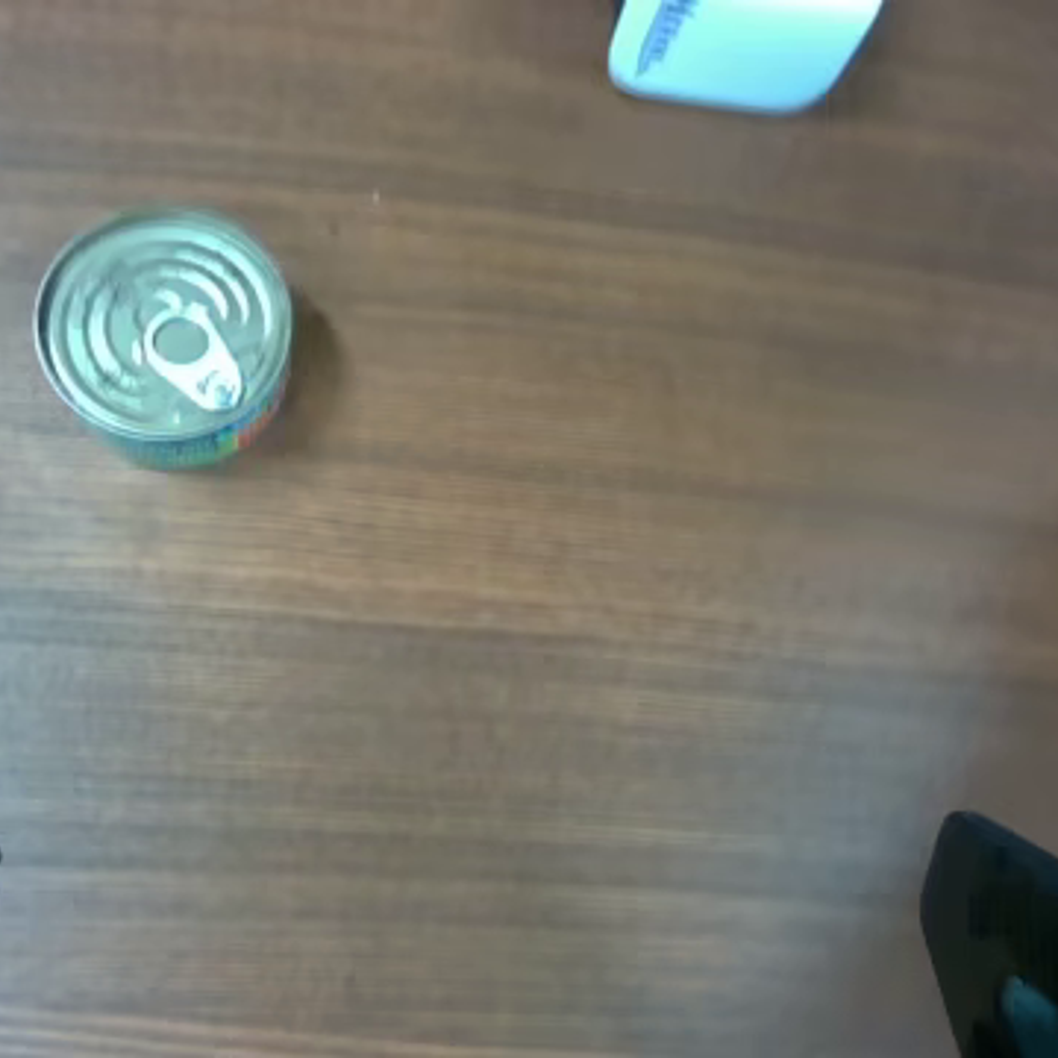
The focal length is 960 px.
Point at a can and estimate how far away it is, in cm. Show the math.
Position in the image: (166, 298)
Edge pixels: (39, 337), (289, 337)
Size in pixels = 289 - 39 = 250 px
Actual size ~ 7.4 cm
Depth = focal length * actual size / size in pixels = 960 * 7.4 / 250 = 28.4 cm
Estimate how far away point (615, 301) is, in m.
0.347
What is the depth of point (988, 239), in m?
0.377
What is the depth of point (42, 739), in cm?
28.6
